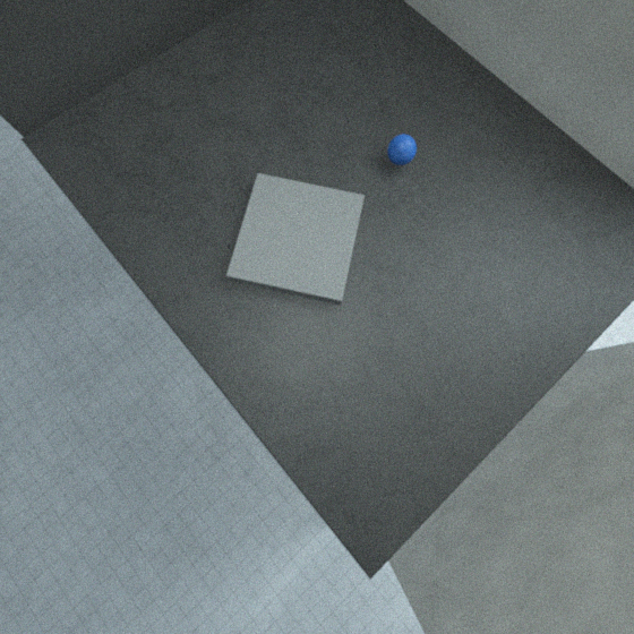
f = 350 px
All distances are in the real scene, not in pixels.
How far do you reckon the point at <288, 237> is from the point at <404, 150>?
Roughly 201 millimetres.
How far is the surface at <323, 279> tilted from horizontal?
Roughly 0 degrees.
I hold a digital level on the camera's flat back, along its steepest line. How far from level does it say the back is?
Roughly 14 degrees.
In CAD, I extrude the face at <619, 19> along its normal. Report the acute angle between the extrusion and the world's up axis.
Roughly 90 degrees.
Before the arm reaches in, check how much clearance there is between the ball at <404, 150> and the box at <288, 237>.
Roughly 71 millimetres.
